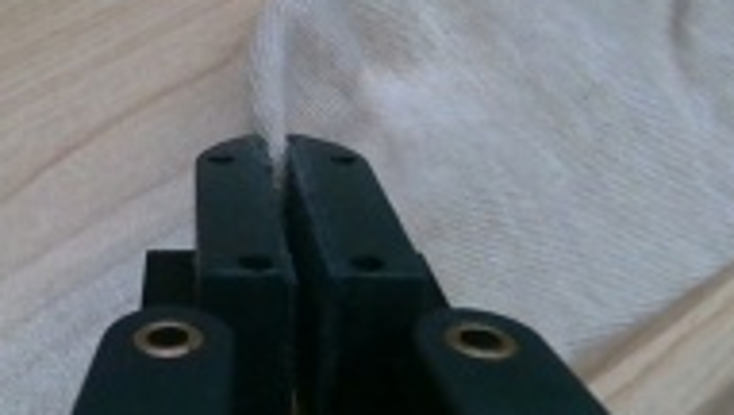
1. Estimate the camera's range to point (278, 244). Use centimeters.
8.5 centimeters
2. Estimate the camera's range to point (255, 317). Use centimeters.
7.9 centimeters
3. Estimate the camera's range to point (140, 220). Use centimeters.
12.9 centimeters
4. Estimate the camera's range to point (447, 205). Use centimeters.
12.5 centimeters
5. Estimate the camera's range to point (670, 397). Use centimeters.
13.1 centimeters
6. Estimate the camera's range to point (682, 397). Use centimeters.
13.1 centimeters
